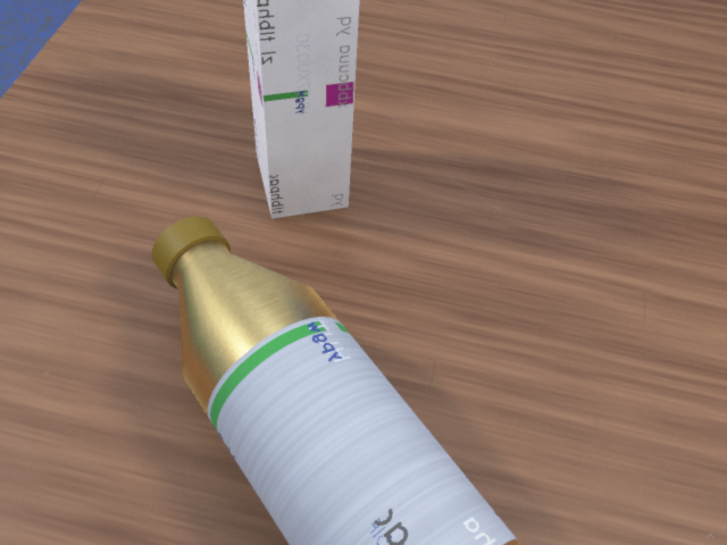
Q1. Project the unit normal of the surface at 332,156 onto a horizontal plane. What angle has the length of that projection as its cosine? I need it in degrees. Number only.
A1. 0

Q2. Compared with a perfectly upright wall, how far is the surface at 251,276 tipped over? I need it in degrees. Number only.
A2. 61

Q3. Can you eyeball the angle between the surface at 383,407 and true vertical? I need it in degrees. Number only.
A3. 59

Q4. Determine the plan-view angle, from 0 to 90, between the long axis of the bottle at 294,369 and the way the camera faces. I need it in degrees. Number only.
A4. 40

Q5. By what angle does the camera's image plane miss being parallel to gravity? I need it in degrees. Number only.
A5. 53

